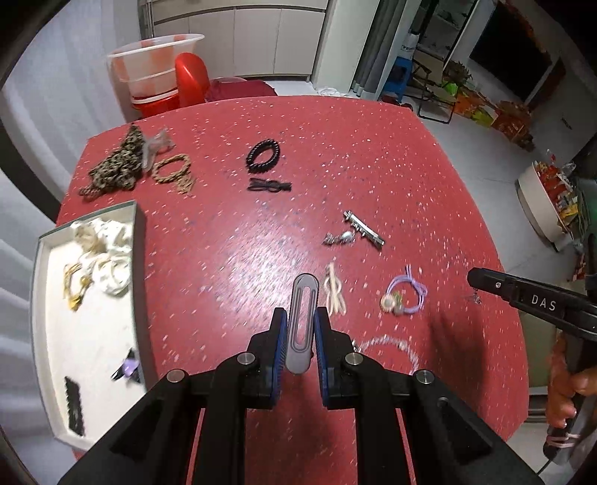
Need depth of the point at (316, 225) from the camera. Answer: 27.0 cm
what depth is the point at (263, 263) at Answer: 24.3 cm
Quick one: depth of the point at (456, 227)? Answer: 31.2 cm
